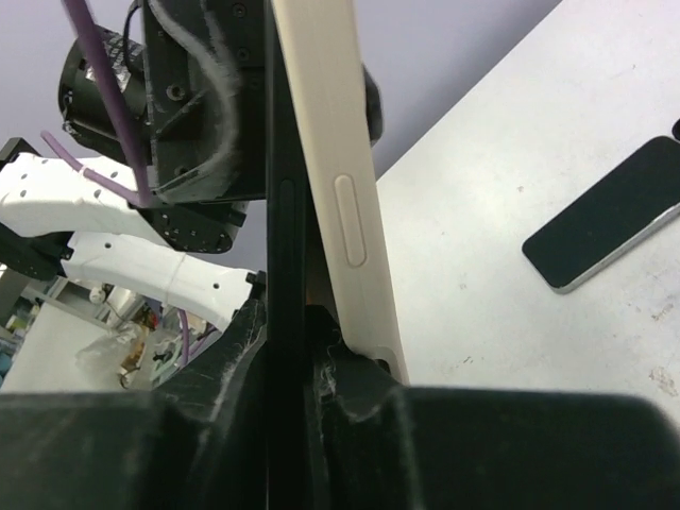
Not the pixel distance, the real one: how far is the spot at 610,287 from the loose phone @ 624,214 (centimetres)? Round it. Close to 6 cm.
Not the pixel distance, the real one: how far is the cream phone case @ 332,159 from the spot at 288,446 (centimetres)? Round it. Close to 6 cm.
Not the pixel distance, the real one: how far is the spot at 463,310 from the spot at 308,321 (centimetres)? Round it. Close to 39 cm.
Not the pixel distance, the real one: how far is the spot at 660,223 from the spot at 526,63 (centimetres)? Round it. Close to 32 cm.
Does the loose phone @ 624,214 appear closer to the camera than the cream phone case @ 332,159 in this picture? No.
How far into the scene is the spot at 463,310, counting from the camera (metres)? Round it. About 0.48 m.
